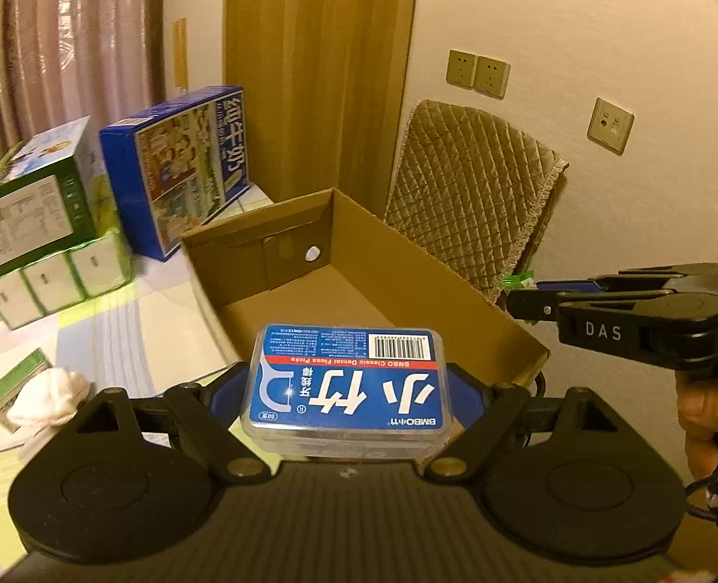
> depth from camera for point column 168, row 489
4.9 centimeters
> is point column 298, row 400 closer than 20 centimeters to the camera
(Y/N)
Y
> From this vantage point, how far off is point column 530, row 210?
63.4 centimeters
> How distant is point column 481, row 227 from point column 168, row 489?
78.7 centimeters
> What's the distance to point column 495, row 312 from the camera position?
30.6 centimeters
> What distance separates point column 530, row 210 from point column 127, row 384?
74.2 centimeters
